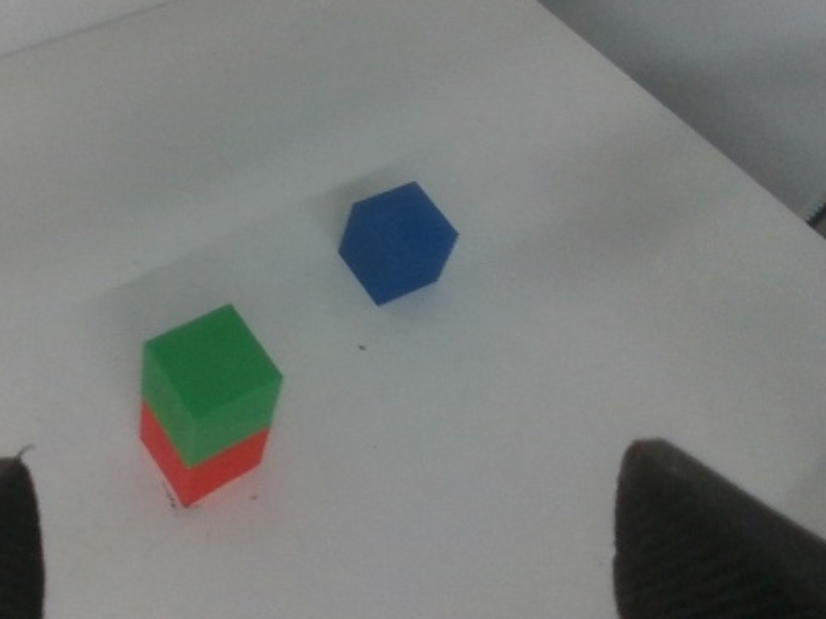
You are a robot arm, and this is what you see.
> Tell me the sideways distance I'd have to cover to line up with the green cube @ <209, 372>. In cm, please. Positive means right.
-4.5
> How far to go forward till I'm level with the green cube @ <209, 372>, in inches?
11.9
